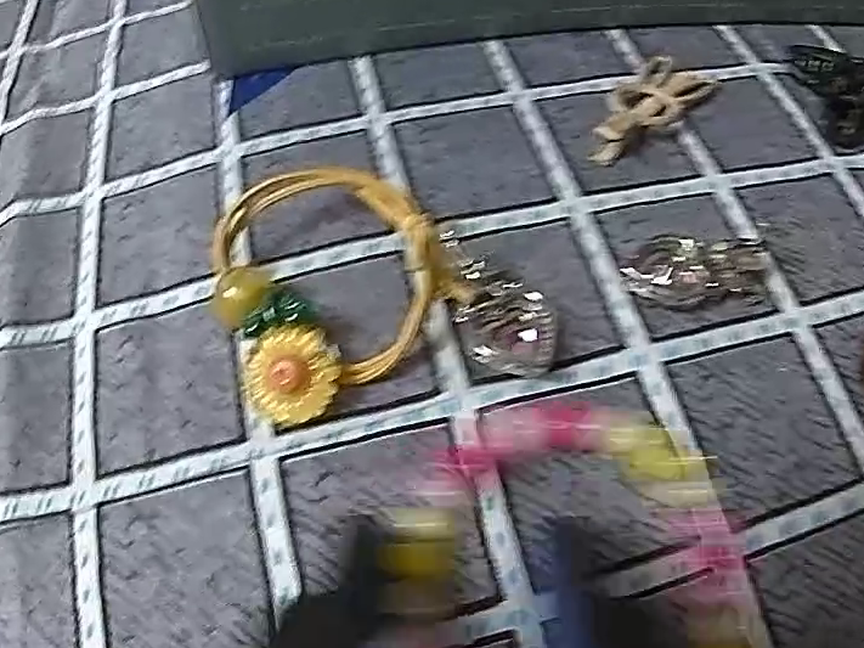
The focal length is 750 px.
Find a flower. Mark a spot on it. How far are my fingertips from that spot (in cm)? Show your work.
Where the fingertips would meet: at (462, 542), depth ≈ 13.1 cm
Flower: at (295, 364), depth ≈ 14.2 cm
Forward = object depth − fingertip depth = 14.2 − 13.1 = 1.1 cm
Right of the fingertips ≈ -3.2 cm
Down from the fingertips ≈ -3.2 cm
Total distance = √(forward² + right² + down²) = √(1.1² + (-3.2)² + (-3.2)²) = 4.7 cm
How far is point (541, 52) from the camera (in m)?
0.208
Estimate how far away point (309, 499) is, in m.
0.135
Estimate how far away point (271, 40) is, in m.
0.193
